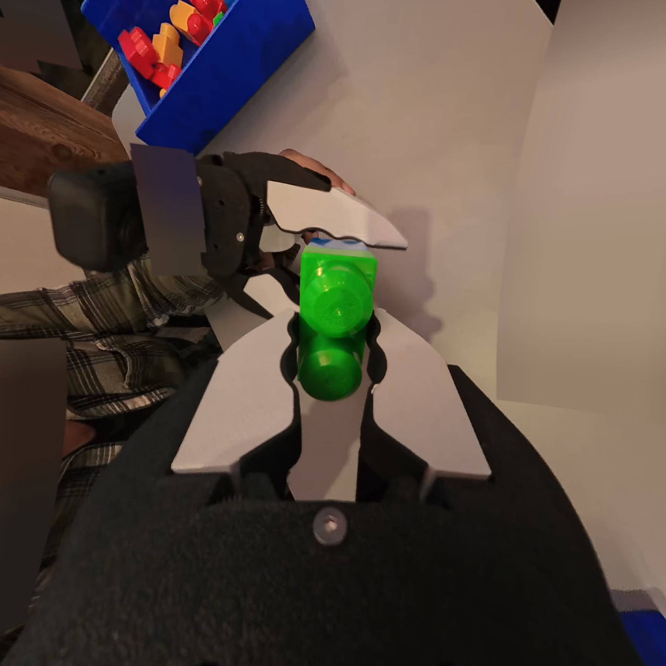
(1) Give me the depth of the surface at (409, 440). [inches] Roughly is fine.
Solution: about 3 in
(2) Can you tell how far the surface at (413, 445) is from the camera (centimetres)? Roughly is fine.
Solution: about 7 cm
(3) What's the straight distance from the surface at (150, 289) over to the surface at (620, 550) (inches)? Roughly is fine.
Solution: about 26 in
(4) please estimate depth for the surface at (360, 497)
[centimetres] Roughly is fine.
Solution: about 42 cm
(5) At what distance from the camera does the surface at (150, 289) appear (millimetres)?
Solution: about 413 mm
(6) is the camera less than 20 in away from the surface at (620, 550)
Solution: yes
